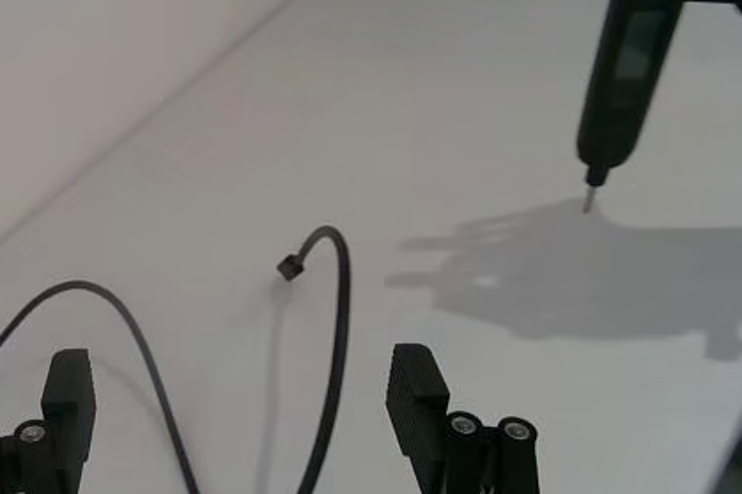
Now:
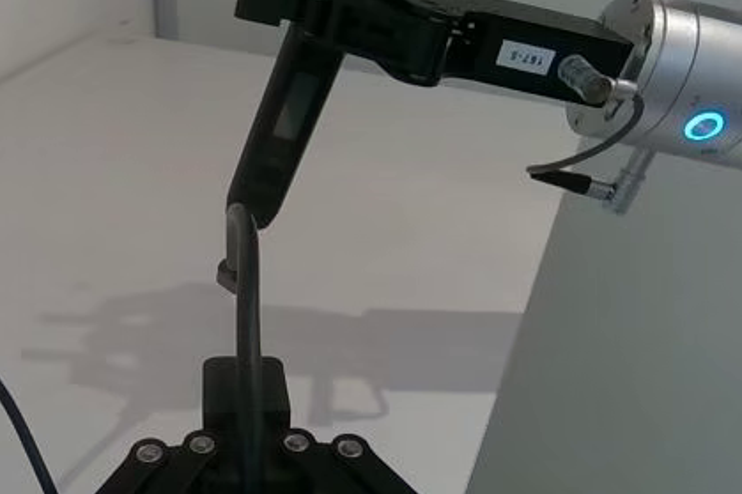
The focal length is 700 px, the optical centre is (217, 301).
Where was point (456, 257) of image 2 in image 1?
[741, 149]
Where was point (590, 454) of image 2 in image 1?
out of view
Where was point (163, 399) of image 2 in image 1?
[383, 349]
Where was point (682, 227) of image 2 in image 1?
out of view
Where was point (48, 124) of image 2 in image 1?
[271, 85]
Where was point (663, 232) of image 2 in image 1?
out of view
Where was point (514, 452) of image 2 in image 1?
out of view
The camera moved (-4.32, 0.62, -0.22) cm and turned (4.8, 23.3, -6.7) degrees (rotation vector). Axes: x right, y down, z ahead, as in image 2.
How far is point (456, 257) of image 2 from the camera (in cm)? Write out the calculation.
In image 1: (741, 149)
Lens distortion: too large to triangulate
Depth by eye ≈ 48.7 cm
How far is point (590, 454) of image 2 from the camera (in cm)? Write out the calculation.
In image 1: out of view, so can't triangulate
Depth by eye ≈ 98.8 cm
